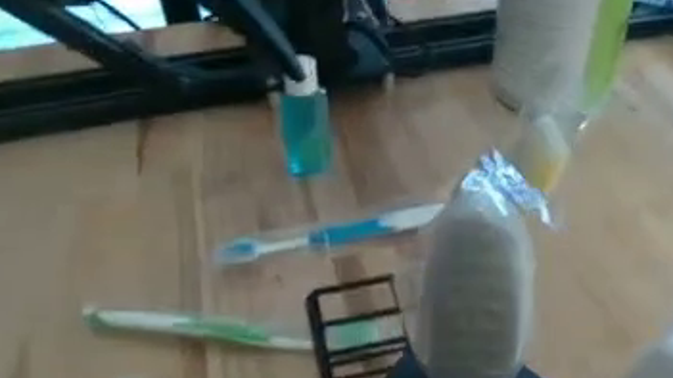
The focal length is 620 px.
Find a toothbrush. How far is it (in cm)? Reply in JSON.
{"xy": [240, 250], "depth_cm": 42.4}
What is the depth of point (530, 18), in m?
0.49
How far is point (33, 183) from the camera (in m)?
0.49
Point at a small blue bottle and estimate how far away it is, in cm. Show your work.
Pixel: (307, 141)
Opposite edges: (280, 119), (328, 112)
Size in pixels = √((328 - 280)² + (119 - 112)²) = 49 px
Physical size ≈ 3.5 cm
Depth = focal length × physical size / size in pixels = 620 × 3.5 / 49 = 44.3 cm
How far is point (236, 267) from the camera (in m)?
0.42
